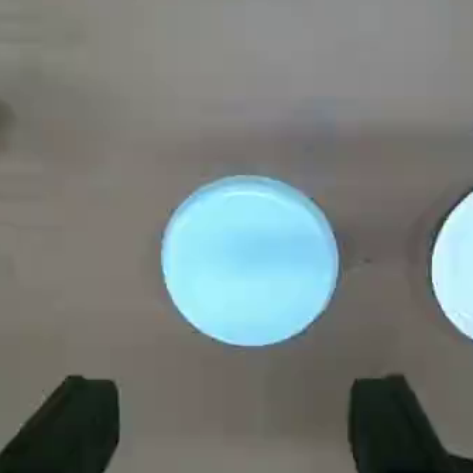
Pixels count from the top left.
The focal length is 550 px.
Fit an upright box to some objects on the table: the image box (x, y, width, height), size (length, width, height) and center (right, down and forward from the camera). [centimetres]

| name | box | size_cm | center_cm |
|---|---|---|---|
| light blue plate | [161, 176, 178, 170] | [17.2, 17.1, 3.5] | [1.3, 2.6, 55.1] |

